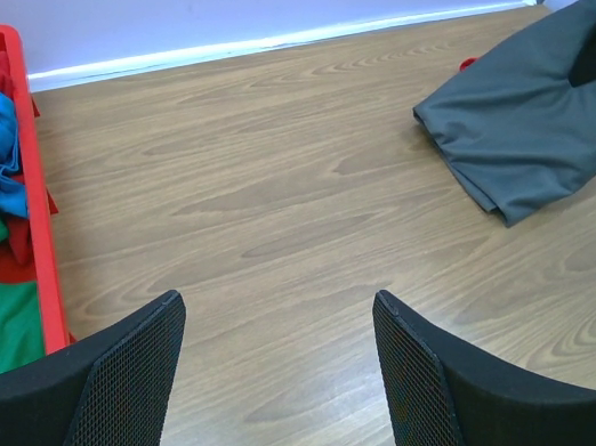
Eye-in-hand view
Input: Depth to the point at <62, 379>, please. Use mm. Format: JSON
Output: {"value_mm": 76}
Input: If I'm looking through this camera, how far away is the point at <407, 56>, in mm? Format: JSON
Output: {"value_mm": 678}
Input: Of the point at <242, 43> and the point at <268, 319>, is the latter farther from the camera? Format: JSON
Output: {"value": false}
